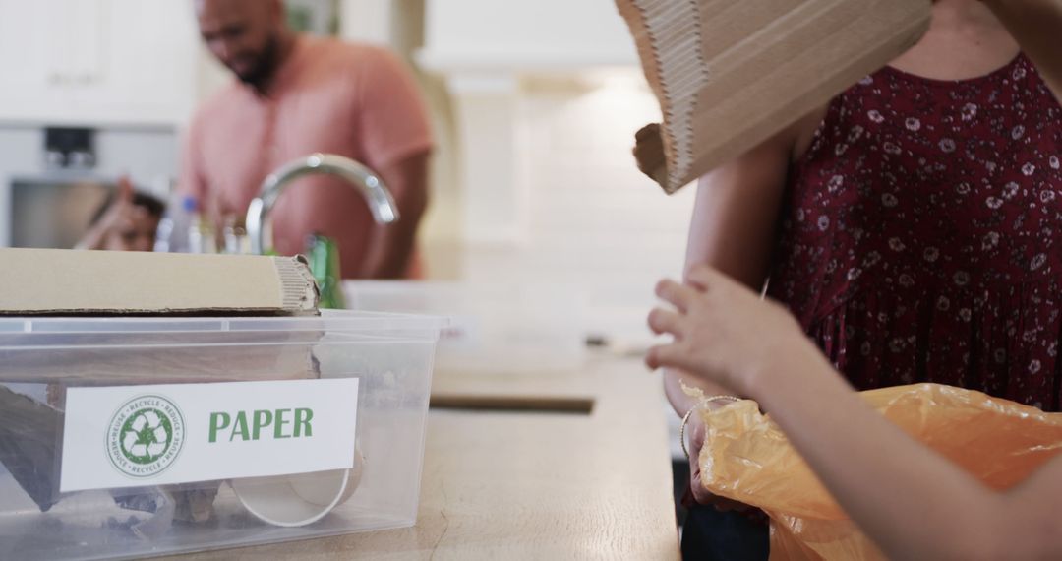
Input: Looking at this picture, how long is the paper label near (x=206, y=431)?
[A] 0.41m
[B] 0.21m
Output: [B] 0.21m
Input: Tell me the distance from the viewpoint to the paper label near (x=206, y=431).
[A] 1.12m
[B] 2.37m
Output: [A] 1.12m
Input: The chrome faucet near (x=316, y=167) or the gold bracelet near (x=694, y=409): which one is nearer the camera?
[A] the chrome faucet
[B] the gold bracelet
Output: [B] the gold bracelet
